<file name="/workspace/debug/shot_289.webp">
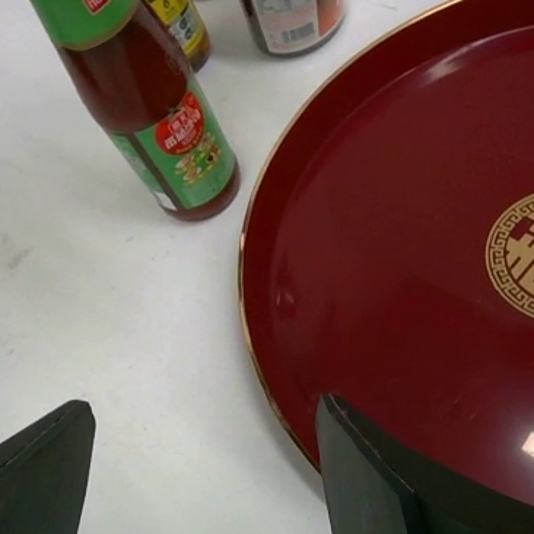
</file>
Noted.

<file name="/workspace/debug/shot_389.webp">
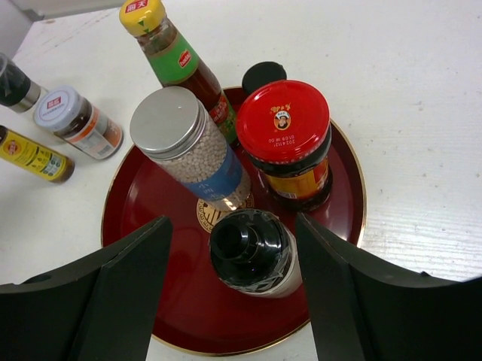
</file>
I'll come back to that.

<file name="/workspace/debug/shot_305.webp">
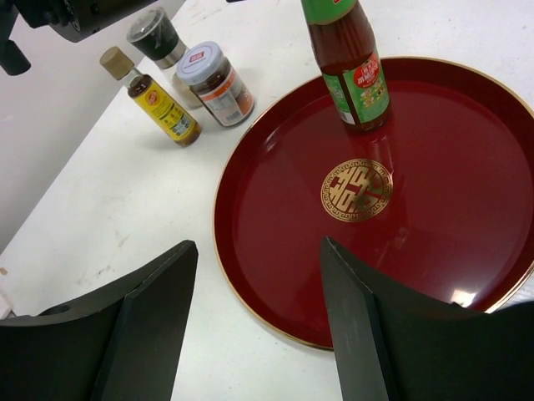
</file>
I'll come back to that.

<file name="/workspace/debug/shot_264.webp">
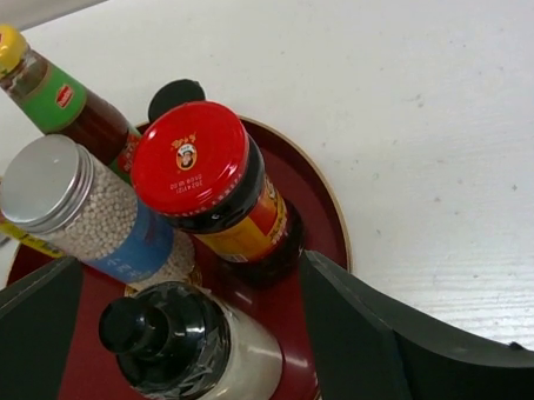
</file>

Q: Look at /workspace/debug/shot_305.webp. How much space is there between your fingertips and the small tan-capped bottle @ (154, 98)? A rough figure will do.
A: Around 33 cm, I'd say.
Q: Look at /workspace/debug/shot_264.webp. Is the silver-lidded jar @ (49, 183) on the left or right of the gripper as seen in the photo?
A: The answer is left.
